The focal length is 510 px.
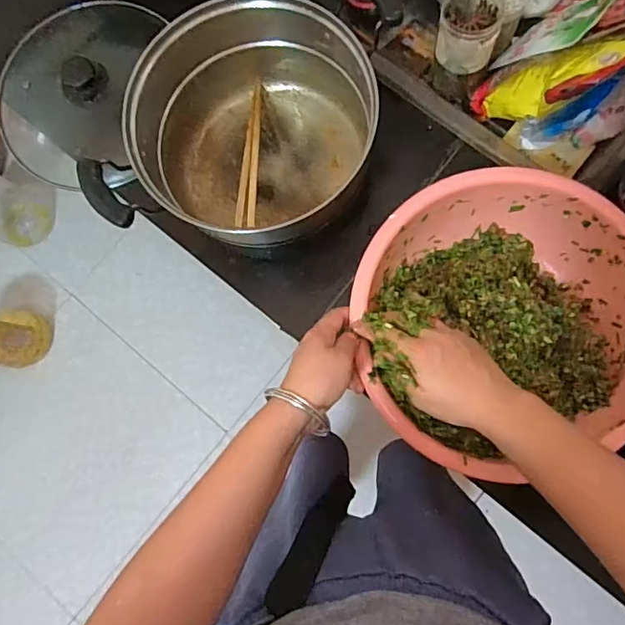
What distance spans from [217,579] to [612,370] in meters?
0.412

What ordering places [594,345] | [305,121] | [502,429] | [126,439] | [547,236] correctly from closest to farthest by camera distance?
1. [502,429]
2. [594,345]
3. [547,236]
4. [305,121]
5. [126,439]

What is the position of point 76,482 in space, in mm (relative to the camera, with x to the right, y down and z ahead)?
(-649, 469, 1435)

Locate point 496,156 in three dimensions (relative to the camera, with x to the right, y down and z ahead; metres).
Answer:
(0.203, -0.172, 0.548)

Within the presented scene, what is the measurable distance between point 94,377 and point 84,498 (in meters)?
0.335

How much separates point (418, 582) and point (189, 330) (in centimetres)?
110.0

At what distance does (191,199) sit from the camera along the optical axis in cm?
63.3

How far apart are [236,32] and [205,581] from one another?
524mm

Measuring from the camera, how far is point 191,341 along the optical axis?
140.8 cm

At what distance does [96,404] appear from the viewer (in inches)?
56.55

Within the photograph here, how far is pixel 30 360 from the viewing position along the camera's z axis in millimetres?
1412

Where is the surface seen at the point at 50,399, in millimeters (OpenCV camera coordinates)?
(-724, 241, 1447)

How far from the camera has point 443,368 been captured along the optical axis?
411 mm

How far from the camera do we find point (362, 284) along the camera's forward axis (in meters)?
0.499

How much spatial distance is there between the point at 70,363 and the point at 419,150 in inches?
47.01

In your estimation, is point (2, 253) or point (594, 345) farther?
point (2, 253)

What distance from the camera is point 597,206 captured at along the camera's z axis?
483 millimetres

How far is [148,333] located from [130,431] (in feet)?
0.905

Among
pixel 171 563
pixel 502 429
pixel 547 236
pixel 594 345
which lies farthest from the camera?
pixel 547 236

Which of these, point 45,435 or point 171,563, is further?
point 45,435

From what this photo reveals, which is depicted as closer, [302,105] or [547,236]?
[547,236]

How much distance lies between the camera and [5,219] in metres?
1.372

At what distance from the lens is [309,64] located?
2.012ft
